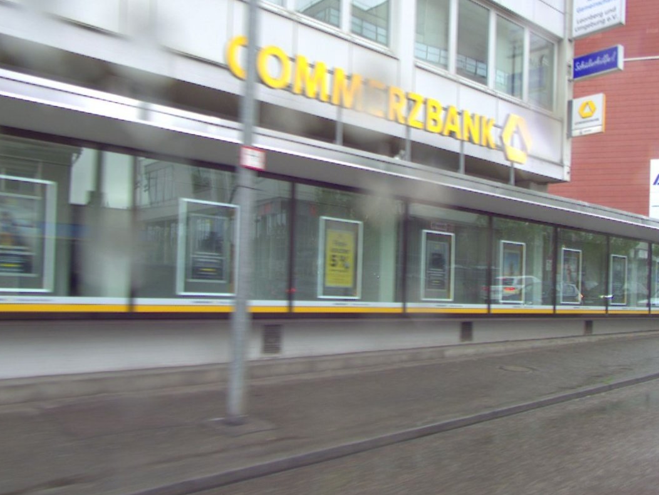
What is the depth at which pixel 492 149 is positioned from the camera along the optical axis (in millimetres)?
12631

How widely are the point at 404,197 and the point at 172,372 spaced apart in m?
5.00

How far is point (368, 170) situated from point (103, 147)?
3925mm

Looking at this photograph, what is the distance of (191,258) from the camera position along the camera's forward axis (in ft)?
27.1

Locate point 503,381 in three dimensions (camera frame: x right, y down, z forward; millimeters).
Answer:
(2456, 1834, 8991)

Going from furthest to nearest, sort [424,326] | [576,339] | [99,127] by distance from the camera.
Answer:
[576,339] → [424,326] → [99,127]

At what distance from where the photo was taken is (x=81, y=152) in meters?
7.52

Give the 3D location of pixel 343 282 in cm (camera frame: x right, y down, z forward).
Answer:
(22, 56, 1021)

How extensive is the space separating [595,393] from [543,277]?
6.07m

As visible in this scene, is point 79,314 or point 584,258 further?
point 584,258

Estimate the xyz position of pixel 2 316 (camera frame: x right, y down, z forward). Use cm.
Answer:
(-349, 71, 635)

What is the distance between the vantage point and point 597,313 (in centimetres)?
1526

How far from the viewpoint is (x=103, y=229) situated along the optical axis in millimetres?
7652

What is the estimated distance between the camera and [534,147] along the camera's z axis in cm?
1373

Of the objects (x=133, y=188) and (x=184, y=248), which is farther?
(x=133, y=188)

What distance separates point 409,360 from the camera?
1061cm

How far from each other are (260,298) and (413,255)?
3.89m

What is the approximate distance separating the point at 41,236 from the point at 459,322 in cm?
793

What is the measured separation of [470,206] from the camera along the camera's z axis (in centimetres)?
1200

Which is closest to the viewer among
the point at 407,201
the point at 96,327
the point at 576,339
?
the point at 96,327

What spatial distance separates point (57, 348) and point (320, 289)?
13.5 feet

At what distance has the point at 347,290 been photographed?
11.5 m

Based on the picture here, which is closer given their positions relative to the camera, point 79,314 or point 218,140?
point 79,314
